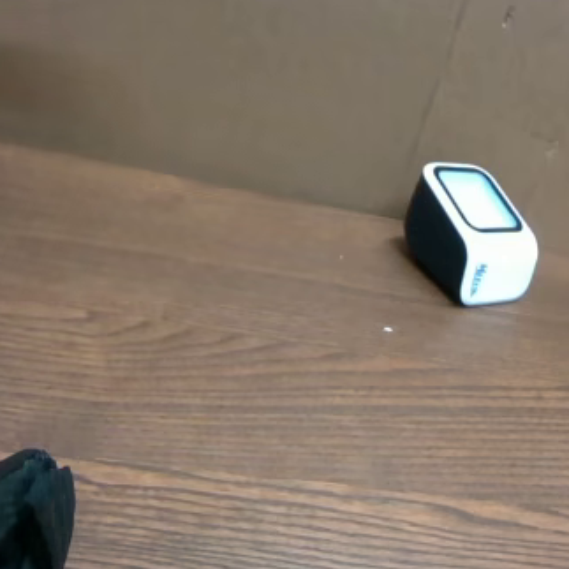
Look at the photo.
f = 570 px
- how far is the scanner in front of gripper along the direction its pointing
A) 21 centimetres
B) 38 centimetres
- B
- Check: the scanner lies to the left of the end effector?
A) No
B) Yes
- A
